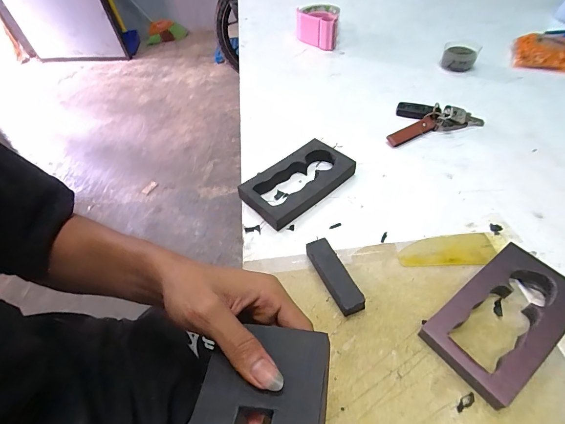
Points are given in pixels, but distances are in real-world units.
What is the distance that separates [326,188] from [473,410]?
26.1cm

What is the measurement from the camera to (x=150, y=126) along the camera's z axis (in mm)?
1842

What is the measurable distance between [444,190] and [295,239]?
8.14 inches

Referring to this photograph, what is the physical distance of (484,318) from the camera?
0.30m

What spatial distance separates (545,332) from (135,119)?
2.18m

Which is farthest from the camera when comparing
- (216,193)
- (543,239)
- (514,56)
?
(216,193)

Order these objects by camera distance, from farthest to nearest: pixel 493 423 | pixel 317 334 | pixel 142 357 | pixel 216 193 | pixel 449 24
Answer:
1. pixel 216 193
2. pixel 449 24
3. pixel 142 357
4. pixel 493 423
5. pixel 317 334

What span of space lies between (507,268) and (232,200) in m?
1.16

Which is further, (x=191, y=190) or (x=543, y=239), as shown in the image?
(x=191, y=190)

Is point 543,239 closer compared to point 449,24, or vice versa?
point 543,239

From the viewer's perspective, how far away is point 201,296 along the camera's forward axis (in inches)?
8.20

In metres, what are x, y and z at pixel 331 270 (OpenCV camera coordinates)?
(0.050, 0.060, 0.319)

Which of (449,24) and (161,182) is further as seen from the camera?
(161,182)

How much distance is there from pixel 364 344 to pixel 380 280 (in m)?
0.07

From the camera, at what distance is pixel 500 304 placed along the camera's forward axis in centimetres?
30.3

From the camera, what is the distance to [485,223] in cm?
36.7

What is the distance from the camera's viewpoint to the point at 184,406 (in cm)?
37.3

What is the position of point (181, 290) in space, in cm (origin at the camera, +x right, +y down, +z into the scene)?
(-7.0, 5.5, 21.7)

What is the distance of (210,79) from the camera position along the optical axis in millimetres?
2247

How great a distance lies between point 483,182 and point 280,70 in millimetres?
480

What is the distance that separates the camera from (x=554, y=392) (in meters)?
0.26

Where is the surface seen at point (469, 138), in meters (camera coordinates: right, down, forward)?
(0.281, -0.110, 0.466)

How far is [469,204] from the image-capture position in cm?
39.0
